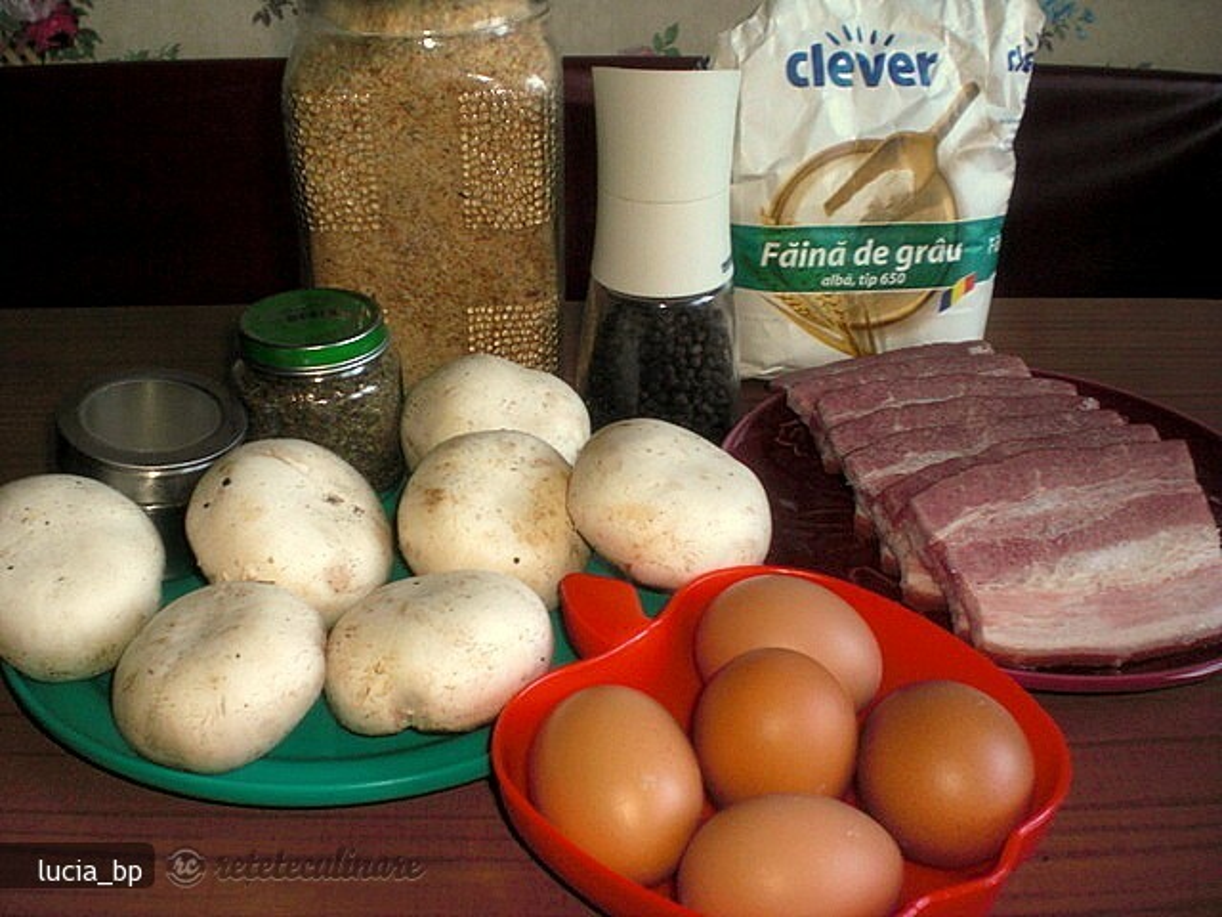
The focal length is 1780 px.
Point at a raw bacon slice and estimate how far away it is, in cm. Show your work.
Pixel: (951, 446)
Endpoints: (844, 476), (1119, 415)
Span in the image = √((1119 − 844)² + (476 − 415)²) = 282 px
Actual span ≈ 10.5 cm
Depth = focal length × actual span ÷ span in the image = 1780 × 10.5 ÷ 282 = 66.3 cm
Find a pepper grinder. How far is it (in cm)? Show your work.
Pixel: (661, 251)
Endpoints: (661, 419), (665, 71)
Span in the image = √((665 − 661)² + (419 − 71)²) = 348 px
Actual span ≈ 12.6 cm
Depth = focal length × actual span ÷ span in the image = 1780 × 12.6 ÷ 348 = 64.4 cm
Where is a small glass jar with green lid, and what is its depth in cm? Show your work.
Pixel: (323, 377)
Endpoints: (260, 300), (401, 476)
Span in the image = √((401 − 260)² + (476 − 300)²) = 226 px
Actual span ≈ 7.8 cm
Depth = focal length × actual span ÷ span in the image = 1780 × 7.8 ÷ 226 = 61.4 cm
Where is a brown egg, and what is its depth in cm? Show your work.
Pixel: (617, 780)
Endpoints: (569, 696), (671, 872)
Span in the image = √((671 − 569)² + (872 − 696)²) = 203 px
Actual span ≈ 5.5 cm
Depth = focal length × actual span ÷ span in the image = 1780 × 5.5 ÷ 203 = 48.2 cm
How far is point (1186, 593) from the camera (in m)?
0.590
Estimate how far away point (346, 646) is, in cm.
53.4
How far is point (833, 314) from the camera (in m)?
0.766
